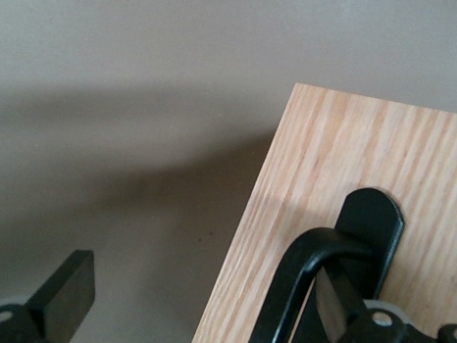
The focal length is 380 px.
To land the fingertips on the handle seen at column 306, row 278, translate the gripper 0.040 m to the right, 0.003 m down and 0.026 m back.
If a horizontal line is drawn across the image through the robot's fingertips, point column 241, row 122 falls above it.
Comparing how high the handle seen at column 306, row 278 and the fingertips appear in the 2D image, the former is lower.
